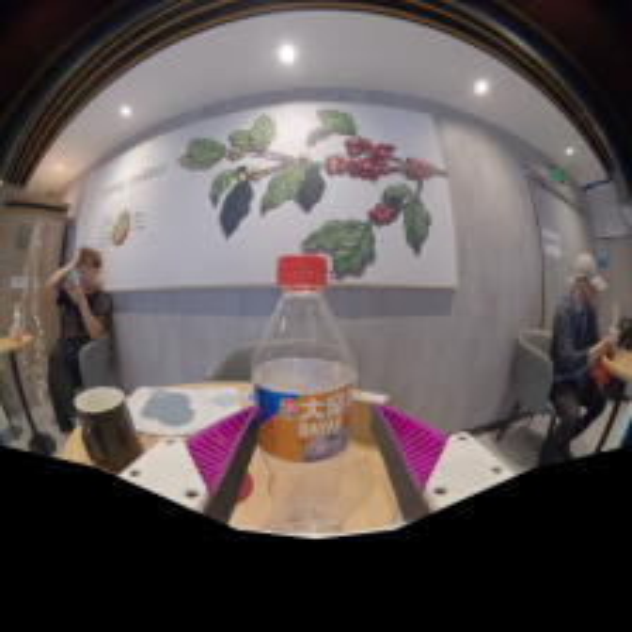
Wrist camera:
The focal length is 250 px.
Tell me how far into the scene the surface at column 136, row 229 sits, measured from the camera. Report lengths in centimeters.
126.3 cm
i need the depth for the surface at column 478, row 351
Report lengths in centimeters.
131.8 cm
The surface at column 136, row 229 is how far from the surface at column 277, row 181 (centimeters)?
102.1 cm
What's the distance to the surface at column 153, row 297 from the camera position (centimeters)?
133.8 cm
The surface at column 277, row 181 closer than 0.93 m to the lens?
nope
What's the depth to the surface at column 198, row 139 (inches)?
45.9 in
